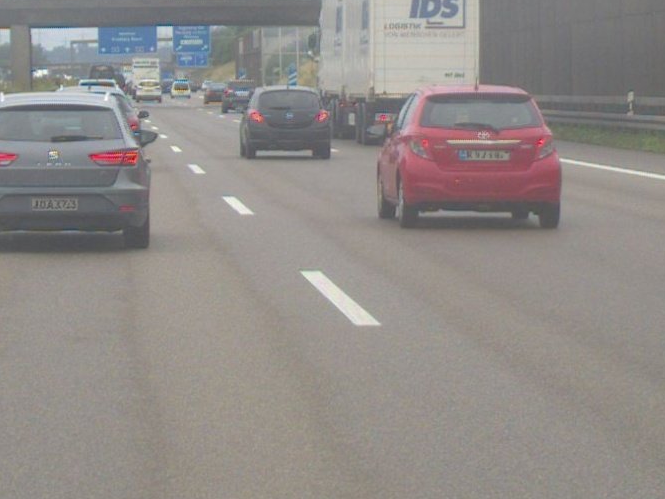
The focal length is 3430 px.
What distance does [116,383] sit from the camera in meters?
17.3

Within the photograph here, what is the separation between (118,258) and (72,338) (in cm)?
877

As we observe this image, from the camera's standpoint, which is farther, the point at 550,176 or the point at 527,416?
the point at 550,176

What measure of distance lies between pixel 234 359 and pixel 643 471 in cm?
546

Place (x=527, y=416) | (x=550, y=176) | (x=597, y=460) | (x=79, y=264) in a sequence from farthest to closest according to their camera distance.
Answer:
(x=550, y=176) > (x=79, y=264) > (x=527, y=416) > (x=597, y=460)

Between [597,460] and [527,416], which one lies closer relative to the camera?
[597,460]

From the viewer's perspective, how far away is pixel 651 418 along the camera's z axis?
15625 mm

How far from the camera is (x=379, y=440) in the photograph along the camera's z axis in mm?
14573

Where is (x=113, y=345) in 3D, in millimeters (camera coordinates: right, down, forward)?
(-1246, 541, 19470)

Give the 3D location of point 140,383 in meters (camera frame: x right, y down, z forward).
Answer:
(-0.97, 0.67, 17.24)

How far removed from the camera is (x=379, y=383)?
17.4m

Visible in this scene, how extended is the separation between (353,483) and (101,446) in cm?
162

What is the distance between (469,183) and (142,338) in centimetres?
1414

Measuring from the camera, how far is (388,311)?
22.6 metres

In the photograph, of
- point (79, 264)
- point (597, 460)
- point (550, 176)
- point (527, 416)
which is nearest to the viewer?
point (597, 460)

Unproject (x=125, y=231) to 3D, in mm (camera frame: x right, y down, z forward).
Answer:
(-1756, -151, 29028)

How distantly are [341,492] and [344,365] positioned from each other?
5.56 m

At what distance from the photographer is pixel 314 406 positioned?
1618cm

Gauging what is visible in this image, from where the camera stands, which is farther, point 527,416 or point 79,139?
point 79,139

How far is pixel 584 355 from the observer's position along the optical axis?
63.0 ft

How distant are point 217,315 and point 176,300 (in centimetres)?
155

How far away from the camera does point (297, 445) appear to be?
1446 centimetres

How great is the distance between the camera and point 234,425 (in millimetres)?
15139
